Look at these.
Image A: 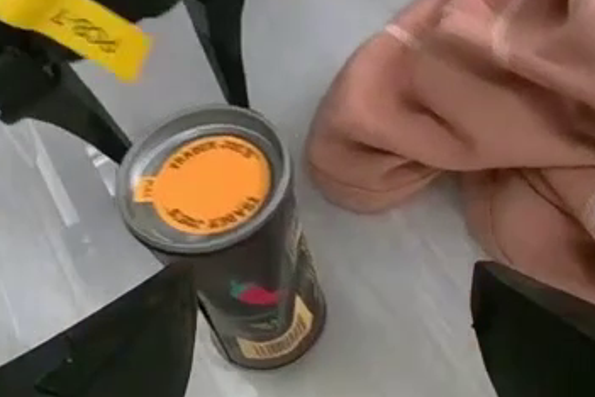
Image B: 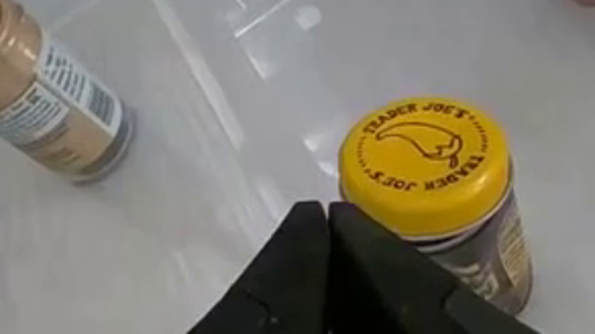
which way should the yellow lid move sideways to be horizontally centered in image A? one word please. Right.
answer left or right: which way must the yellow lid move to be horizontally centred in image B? Left.
